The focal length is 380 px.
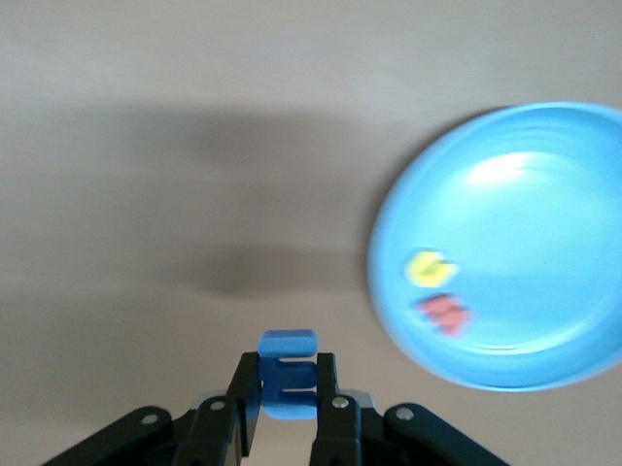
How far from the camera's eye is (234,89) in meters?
0.238

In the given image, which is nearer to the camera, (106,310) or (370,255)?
(370,255)

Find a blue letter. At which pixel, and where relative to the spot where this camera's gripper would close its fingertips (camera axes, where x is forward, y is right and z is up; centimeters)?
[287,372], offset (-2.0, 0.1, 0.7)

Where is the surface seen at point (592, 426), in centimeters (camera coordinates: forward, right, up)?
(30.1, 22.5, -15.5)

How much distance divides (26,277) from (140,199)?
11.5 centimetres

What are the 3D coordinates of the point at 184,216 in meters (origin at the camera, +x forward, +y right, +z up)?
(0.264, -0.091, 0.013)

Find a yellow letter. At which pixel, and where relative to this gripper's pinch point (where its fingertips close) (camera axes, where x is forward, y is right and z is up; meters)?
[429,270], offset (0.095, 0.090, 0.035)

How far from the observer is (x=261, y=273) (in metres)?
0.274

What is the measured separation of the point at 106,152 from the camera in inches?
9.95

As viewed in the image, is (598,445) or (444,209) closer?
(444,209)

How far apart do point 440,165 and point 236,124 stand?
0.433ft

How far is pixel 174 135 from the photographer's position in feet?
0.812

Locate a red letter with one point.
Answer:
[445, 313]

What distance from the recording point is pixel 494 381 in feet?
0.881

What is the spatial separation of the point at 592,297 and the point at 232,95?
281mm

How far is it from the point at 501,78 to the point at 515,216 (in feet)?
0.292

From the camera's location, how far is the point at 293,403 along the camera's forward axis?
144 millimetres

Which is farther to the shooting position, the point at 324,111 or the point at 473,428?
the point at 473,428

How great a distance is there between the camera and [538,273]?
260mm

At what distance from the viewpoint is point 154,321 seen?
29.0cm
